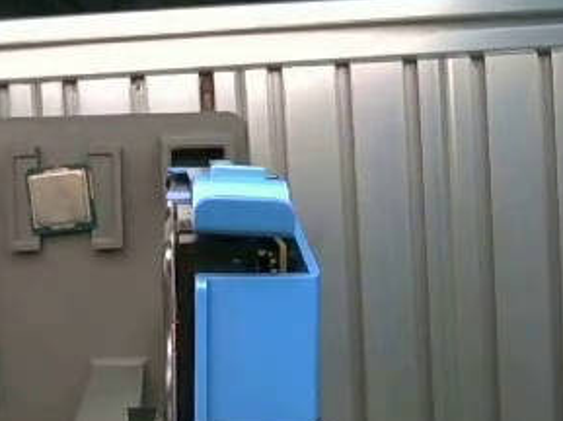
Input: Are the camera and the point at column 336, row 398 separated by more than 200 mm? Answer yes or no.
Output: yes
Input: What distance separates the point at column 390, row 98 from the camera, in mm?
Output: about 459 mm
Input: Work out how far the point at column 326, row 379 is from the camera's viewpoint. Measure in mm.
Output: about 473 mm
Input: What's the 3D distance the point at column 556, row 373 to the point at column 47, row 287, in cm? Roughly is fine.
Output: about 31 cm
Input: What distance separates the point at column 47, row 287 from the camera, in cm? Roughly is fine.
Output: about 44 cm
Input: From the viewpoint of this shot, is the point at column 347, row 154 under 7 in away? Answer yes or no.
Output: no
